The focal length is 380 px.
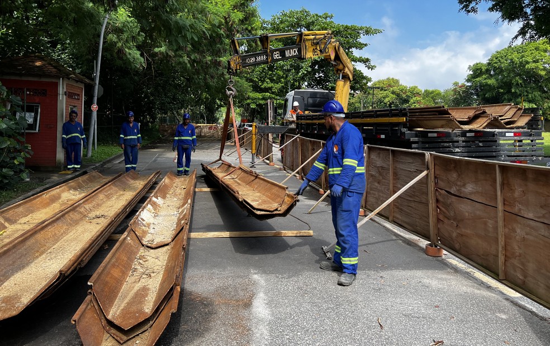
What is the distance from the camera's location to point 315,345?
10.2 ft

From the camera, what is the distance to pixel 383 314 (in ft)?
12.0

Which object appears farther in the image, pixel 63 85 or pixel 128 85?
pixel 128 85

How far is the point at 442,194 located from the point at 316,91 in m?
13.9

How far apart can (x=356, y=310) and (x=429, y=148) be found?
527cm

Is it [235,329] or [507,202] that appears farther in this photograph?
[507,202]

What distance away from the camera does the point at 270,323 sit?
3453 mm

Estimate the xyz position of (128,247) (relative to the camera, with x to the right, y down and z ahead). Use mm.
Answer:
(-1680, 848, 4402)

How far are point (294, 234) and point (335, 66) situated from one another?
781 centimetres

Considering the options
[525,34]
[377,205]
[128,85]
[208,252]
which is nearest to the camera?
[208,252]

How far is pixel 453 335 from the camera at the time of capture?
10.9ft

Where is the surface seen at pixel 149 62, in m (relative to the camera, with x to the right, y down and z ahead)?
(-8.41, -7.40, 25.77)

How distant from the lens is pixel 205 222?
7047 mm

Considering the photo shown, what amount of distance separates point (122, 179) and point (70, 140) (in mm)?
3628

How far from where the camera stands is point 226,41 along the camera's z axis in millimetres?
14008

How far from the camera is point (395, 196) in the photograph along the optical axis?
18.5 feet

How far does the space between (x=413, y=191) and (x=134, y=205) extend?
5.10m

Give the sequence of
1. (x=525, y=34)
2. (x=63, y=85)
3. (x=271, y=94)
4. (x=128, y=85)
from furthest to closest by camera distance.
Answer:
1. (x=271, y=94)
2. (x=128, y=85)
3. (x=525, y=34)
4. (x=63, y=85)

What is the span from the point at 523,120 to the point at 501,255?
272 inches

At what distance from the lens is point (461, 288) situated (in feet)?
14.0

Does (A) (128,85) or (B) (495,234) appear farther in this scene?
(A) (128,85)

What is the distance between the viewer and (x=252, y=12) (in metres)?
21.9

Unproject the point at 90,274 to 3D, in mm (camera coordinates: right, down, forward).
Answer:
(-2180, 1194, 4551)
